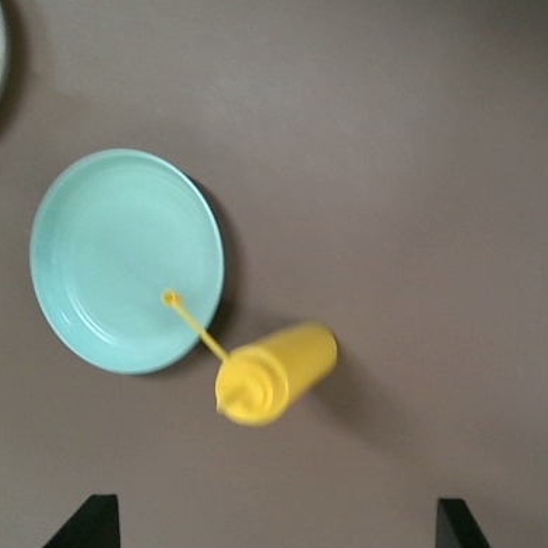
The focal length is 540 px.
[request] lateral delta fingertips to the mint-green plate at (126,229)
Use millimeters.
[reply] 162 millimeters left.
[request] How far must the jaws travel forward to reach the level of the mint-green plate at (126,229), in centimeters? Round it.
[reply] 35 centimeters.
